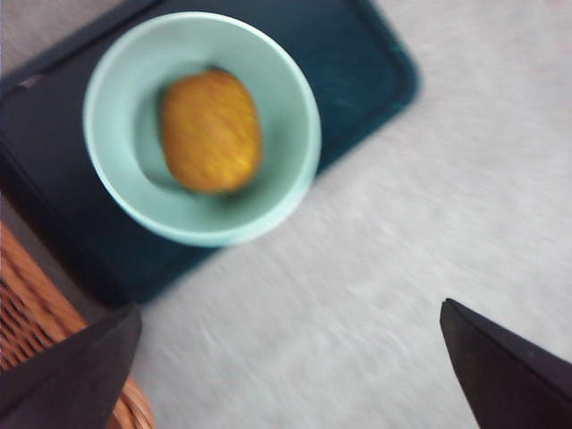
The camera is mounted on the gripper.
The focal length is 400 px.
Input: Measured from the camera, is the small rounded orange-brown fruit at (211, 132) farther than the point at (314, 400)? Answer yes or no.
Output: No
